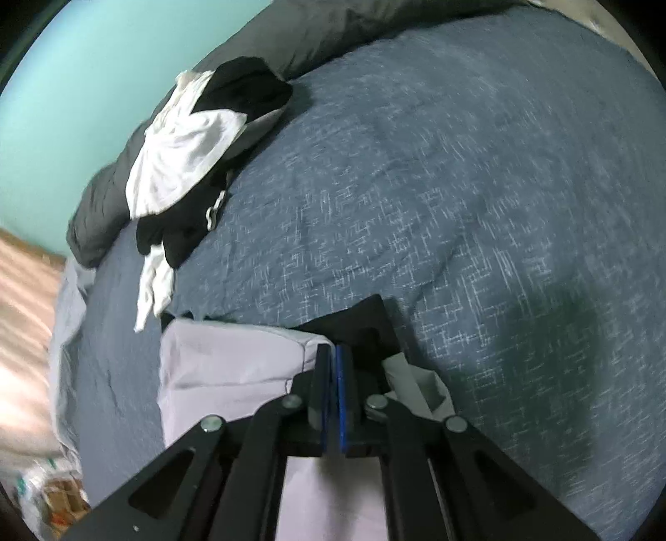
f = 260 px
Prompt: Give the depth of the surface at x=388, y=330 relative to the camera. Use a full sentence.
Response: Along the camera's viewing axis, the surface at x=388, y=330 is 14.1 cm out.

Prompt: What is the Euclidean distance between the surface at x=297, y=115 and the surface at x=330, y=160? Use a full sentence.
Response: The distance separating the surface at x=297, y=115 and the surface at x=330, y=160 is roughly 16.7 cm.

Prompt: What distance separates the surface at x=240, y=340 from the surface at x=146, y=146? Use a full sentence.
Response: The surface at x=146, y=146 lies at a distance from the surface at x=240, y=340 of about 41.8 cm.

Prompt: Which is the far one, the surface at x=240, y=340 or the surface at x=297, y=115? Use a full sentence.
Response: From the camera's viewpoint, the farther of the surface at x=240, y=340 and the surface at x=297, y=115 is the surface at x=297, y=115.

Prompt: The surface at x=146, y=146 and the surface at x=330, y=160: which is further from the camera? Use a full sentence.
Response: Between the surface at x=330, y=160 and the surface at x=146, y=146, the one that lies farther from the camera is the surface at x=146, y=146.

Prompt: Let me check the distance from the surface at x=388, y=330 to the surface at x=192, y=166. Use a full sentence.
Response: In the real scene, the surface at x=388, y=330 and the surface at x=192, y=166 are separated by 35.2 cm, point to point.

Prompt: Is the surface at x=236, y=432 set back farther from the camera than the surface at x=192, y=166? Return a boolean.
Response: False

